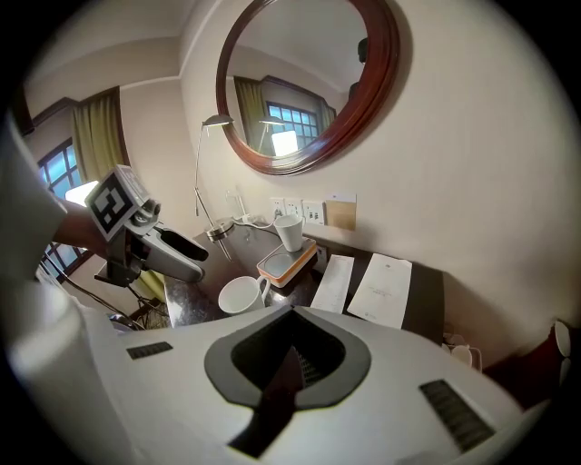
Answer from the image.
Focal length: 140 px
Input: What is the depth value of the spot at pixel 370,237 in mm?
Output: 385
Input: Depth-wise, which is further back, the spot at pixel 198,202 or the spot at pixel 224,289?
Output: spot at pixel 198,202
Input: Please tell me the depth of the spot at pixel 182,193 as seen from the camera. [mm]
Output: 1071
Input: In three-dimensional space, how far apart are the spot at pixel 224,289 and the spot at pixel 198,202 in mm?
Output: 1302
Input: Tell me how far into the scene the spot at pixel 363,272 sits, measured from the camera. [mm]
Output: 333
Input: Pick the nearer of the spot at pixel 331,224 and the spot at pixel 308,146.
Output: spot at pixel 308,146
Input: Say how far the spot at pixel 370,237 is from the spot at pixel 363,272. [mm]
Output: 118
